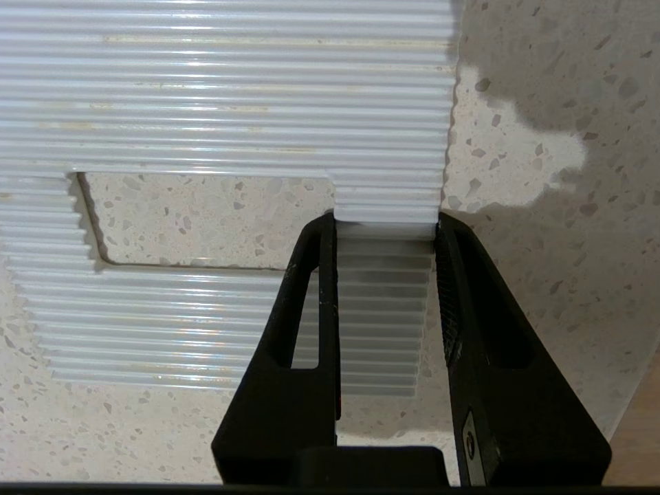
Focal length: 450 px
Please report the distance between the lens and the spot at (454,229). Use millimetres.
116 millimetres.
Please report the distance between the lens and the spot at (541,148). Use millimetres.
112 millimetres.
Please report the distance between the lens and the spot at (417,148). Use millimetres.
113 millimetres.
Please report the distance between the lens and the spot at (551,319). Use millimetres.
136 millimetres.
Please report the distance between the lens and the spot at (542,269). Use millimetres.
128 millimetres.
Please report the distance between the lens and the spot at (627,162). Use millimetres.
112 millimetres.
